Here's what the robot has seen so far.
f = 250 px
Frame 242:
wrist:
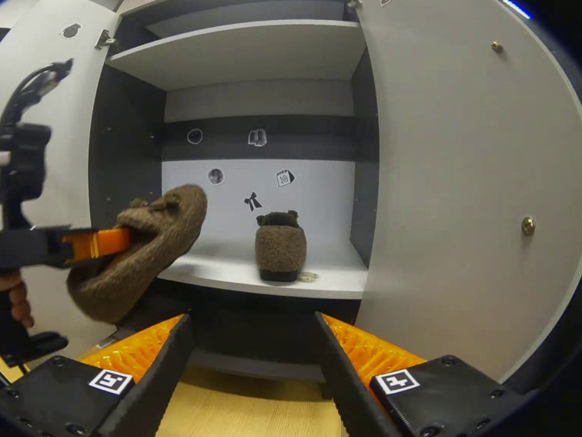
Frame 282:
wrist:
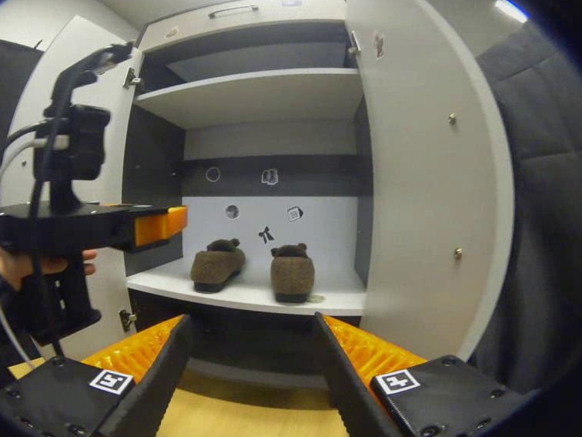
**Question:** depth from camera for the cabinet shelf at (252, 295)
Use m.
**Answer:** 0.420 metres

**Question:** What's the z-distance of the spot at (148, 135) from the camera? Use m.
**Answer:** 0.481 metres

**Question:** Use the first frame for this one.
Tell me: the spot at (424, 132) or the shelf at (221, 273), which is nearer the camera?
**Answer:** The spot at (424, 132)

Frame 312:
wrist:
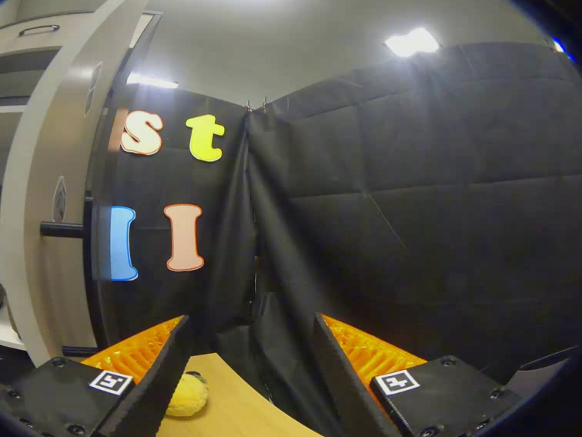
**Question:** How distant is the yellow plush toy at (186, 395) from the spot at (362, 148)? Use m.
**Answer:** 0.978 metres

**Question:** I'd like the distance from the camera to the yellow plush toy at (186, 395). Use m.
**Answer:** 0.429 metres

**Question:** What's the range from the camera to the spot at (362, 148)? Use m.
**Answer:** 0.770 metres

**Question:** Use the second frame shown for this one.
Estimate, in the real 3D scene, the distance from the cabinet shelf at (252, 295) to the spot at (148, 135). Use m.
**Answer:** 0.470 metres

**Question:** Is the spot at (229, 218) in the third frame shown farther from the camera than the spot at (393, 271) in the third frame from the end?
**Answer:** Yes

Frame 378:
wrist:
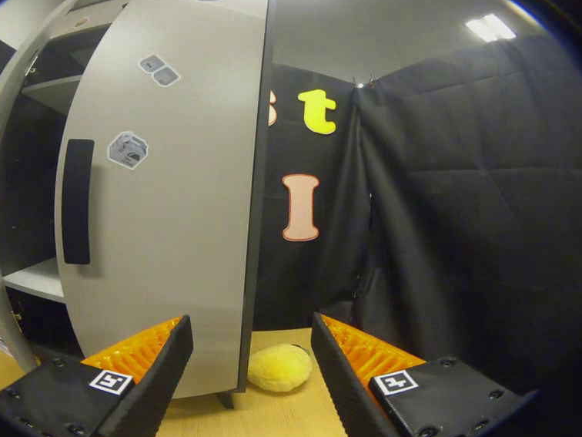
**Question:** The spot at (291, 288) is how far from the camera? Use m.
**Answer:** 1.168 metres

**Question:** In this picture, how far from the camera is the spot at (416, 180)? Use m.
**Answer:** 0.890 metres

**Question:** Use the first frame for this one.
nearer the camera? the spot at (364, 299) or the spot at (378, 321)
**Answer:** The spot at (378, 321)

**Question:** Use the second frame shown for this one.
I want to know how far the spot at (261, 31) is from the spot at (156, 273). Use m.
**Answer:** 0.672 metres

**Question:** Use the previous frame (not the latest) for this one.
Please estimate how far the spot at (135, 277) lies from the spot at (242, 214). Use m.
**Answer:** 0.610 metres

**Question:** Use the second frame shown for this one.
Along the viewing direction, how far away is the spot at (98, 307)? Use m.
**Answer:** 0.320 metres

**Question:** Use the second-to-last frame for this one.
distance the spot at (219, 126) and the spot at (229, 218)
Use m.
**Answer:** 0.572 metres

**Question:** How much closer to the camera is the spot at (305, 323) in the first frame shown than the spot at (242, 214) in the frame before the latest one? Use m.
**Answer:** 0.698 metres

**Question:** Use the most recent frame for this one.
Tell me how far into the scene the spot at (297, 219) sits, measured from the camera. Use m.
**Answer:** 1.153 metres

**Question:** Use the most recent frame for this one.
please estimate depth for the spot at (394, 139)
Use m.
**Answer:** 0.998 metres

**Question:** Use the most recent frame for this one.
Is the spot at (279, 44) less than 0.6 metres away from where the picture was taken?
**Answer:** No

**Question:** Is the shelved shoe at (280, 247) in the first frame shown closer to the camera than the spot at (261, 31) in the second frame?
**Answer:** Yes

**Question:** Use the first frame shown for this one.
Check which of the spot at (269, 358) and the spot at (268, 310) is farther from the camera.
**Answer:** The spot at (268, 310)

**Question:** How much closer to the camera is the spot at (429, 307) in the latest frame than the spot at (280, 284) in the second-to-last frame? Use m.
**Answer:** 0.252 metres

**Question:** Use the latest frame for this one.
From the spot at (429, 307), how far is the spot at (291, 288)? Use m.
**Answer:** 0.660 metres

